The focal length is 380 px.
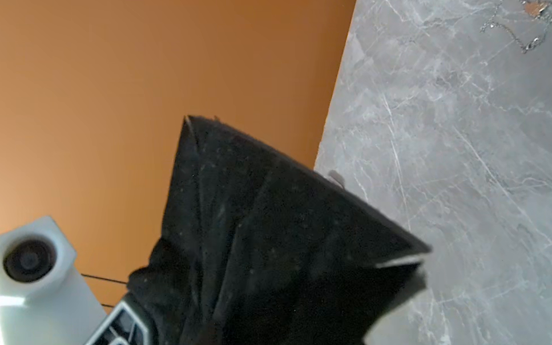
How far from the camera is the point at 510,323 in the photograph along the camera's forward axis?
10.93 inches

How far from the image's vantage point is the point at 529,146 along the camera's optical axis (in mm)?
287

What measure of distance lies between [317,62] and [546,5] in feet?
1.397

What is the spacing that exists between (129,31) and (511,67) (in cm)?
52.9

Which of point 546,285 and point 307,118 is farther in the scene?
point 307,118

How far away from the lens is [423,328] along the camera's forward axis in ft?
1.152

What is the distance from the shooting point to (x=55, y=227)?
20.6 centimetres

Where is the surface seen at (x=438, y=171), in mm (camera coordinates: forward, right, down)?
(371, 156, -3)

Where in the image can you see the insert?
[276, 237]

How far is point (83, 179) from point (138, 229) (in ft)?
0.361

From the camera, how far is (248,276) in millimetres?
88

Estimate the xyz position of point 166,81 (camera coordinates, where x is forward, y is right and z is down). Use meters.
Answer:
(0.615, -0.179, -0.141)

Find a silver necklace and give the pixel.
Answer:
(533, 20)

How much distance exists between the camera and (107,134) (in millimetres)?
597

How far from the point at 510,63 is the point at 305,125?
1.321ft

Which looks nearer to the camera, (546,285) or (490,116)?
(546,285)

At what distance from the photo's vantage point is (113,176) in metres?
0.605

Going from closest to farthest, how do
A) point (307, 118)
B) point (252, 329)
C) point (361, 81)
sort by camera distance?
point (252, 329) < point (361, 81) < point (307, 118)

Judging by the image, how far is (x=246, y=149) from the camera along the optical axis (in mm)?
95
